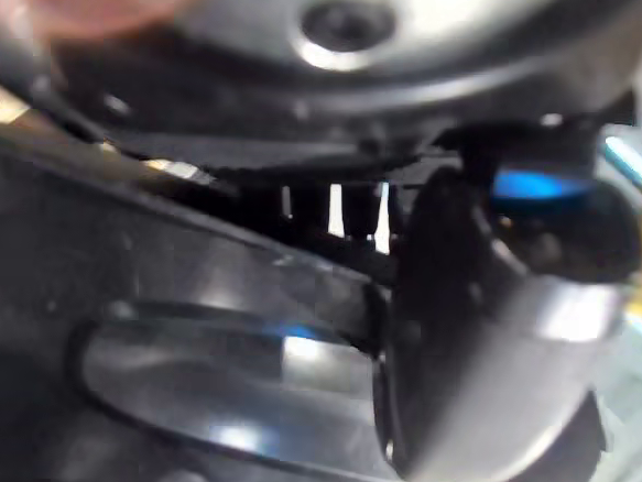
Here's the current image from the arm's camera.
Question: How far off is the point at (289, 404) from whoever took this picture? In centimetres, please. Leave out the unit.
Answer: 8.0

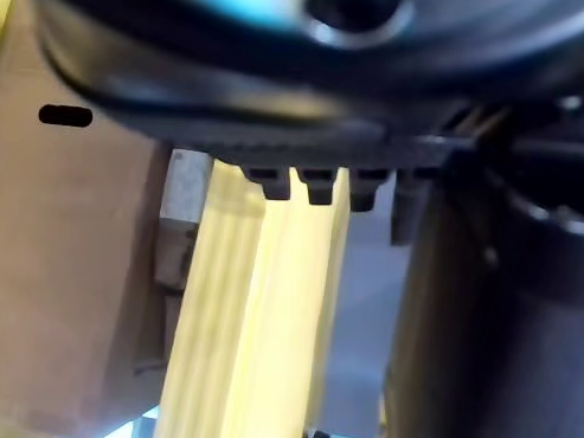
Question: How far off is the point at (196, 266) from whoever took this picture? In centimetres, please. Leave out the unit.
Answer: 23.6

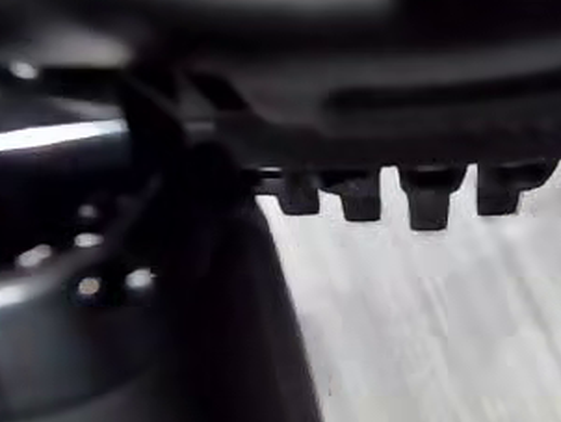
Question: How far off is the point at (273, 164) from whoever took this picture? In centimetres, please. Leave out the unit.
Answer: 8.2

